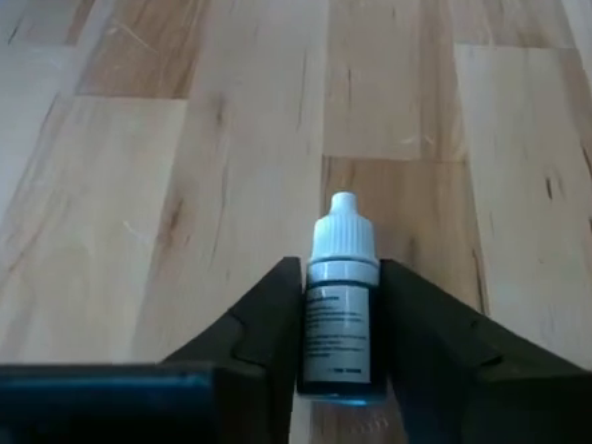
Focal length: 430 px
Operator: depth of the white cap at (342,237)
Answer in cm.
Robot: 9.9 cm
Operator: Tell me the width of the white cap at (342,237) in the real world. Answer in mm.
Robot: 14 mm
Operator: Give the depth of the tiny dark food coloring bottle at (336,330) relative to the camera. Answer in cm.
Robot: 8.9 cm
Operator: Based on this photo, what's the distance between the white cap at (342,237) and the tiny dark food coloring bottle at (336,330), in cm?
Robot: 2.1 cm
